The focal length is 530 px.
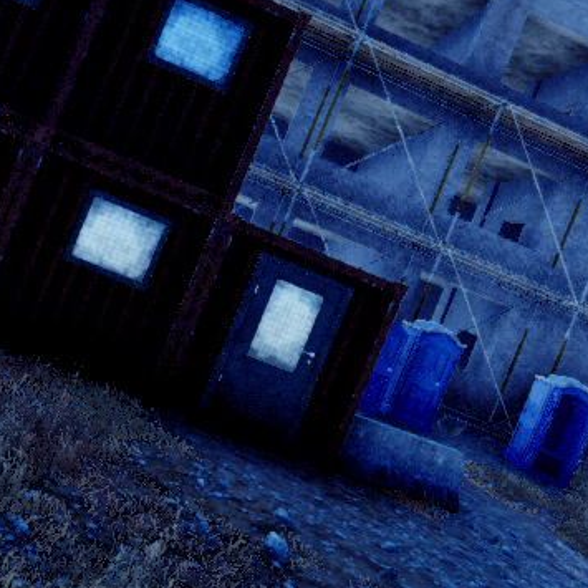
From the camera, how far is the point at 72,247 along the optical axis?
607cm

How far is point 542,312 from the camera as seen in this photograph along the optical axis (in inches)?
660

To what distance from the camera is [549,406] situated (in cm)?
1306

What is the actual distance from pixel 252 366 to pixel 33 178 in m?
3.53

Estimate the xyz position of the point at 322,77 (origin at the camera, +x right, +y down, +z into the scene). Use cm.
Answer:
(71, -605, 1444)

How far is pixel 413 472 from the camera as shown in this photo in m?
7.88

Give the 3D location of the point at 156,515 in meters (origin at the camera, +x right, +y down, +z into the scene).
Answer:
(-1.11, 1.73, 4.24)

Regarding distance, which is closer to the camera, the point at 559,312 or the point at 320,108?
the point at 320,108

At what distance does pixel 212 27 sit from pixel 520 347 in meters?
13.5

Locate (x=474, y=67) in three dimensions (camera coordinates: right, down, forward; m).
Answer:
(5.02, -6.51, 15.39)

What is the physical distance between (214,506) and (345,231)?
11.1m

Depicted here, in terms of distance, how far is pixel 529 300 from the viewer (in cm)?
1663

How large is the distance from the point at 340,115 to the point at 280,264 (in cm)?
1387

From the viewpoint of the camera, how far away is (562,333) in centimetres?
1699

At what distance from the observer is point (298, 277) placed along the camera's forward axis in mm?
6771

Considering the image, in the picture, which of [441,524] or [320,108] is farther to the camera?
[320,108]

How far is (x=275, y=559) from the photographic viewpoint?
4.52m

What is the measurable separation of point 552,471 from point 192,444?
1116 cm

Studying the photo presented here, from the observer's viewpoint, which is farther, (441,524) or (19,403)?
(441,524)

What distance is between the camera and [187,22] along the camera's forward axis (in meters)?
6.06

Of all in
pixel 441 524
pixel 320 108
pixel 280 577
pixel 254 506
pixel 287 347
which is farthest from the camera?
pixel 320 108

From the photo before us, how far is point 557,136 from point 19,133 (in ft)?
45.9

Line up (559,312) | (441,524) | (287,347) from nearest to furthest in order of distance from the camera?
(287,347) < (441,524) < (559,312)
